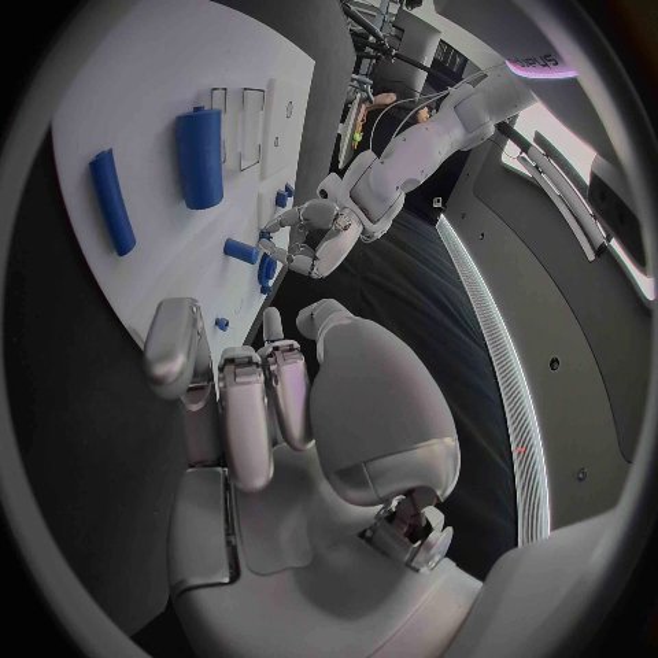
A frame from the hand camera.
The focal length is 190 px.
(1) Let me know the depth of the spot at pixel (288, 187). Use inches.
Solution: I'd say 12.1 in.
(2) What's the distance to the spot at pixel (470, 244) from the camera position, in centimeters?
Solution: 194.9 cm, roughly.
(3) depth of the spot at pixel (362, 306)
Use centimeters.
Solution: It's roughly 108.8 cm from the lens.
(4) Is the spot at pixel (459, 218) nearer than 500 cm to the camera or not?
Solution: yes
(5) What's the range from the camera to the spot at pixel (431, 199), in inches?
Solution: Approximately 112.9 in.
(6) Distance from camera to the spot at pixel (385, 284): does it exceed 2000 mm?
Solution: no
